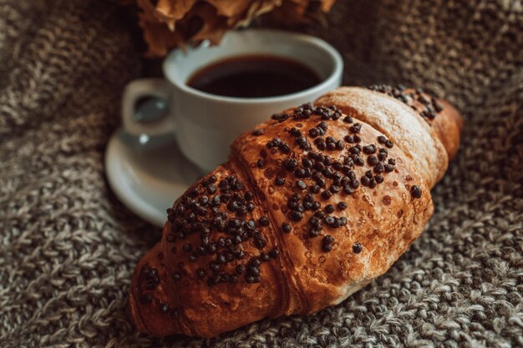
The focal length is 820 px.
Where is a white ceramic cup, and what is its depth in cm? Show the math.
Pixel: (217, 111)
Opposite edges: (125, 129), (336, 51)
Size in pixels = √((336 - 125)² + (129 - 51)²) = 225 px
True size ≈ 11.2 cm
Depth = focal length · true size / size in pixels = 820 · 11.2 / 225 = 40.8 cm
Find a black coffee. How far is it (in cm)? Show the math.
Pixel: (254, 77)
Opposite edges: (189, 78), (316, 75)
Size in pixels = √((316 - 189)² + (78 - 75)²) = 127 px
True size ≈ 6.5 cm
Depth = focal length · true size / size in pixels = 820 · 6.5 / 127 = 42.0 cm
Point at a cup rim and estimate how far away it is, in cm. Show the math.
Pixel: (274, 98)
Opposite edges: (169, 80), (342, 62)
Size in pixels = √((342 - 169)² + (80 - 62)²) = 174 px
True size ≈ 8.7 cm
Depth = focal length · true size / size in pixels = 820 · 8.7 / 174 = 41.0 cm
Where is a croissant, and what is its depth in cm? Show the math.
Pixel: (299, 213)
Opposite edges: (134, 320), (454, 110)
Size in pixels = √((454 - 134)² + (320 - 110)²) = 383 px
True size ≈ 15.1 cm
Depth = focal length · true size / size in pixels = 820 · 15.1 / 383 = 32.3 cm
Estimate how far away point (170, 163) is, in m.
0.442
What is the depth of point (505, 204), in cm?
36.1
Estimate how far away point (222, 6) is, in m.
0.393
